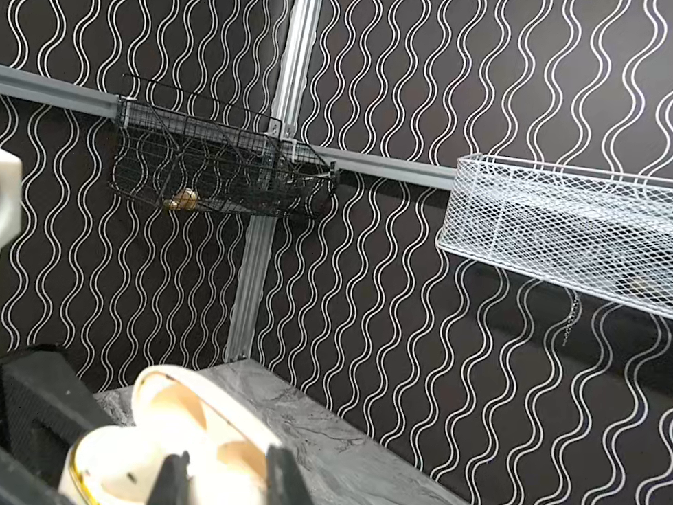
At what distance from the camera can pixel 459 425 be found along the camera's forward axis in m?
0.74

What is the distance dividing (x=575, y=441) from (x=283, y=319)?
465 millimetres

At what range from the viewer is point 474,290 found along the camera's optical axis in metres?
0.74

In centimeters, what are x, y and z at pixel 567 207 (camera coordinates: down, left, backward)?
(-4.6, -22.6, -54.2)

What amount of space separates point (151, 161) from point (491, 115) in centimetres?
50.5

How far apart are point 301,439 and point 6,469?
63.1 cm

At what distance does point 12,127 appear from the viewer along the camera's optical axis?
0.48 m

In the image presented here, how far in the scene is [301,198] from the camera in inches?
33.29

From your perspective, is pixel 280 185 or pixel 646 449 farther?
pixel 280 185

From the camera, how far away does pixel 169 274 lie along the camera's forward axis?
30.00 inches

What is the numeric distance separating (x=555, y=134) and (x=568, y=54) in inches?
3.84

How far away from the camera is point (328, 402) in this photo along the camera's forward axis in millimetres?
854

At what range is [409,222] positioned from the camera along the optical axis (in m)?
0.79

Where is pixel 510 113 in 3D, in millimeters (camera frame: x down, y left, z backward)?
(-185, -231, -709)

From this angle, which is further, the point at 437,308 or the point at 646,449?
the point at 437,308

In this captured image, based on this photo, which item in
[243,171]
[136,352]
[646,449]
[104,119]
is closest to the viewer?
[104,119]

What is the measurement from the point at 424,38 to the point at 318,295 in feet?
1.46

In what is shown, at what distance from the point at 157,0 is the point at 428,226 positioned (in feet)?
1.70

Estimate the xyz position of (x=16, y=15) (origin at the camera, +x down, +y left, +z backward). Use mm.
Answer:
(-262, 373, -453)

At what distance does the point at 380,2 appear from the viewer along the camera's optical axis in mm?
806

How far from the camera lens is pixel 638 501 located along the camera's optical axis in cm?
64.2

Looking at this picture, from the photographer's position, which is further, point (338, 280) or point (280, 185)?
point (338, 280)

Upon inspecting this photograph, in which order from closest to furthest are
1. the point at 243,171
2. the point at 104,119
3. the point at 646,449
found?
1. the point at 104,119
2. the point at 646,449
3. the point at 243,171
